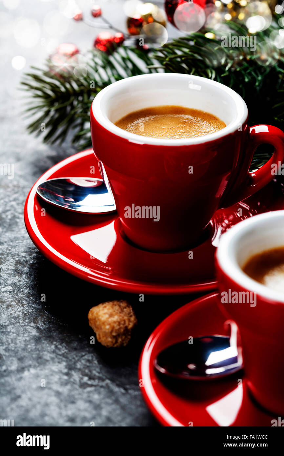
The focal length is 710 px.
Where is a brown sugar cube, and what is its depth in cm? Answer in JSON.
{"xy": [112, 322], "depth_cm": 27.7}
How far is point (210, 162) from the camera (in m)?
0.29
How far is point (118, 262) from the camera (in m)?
0.31
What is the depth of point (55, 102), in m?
0.40
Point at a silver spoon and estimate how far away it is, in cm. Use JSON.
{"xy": [203, 356], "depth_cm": 26.0}
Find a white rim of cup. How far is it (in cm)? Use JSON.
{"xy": [164, 141], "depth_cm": 28.0}
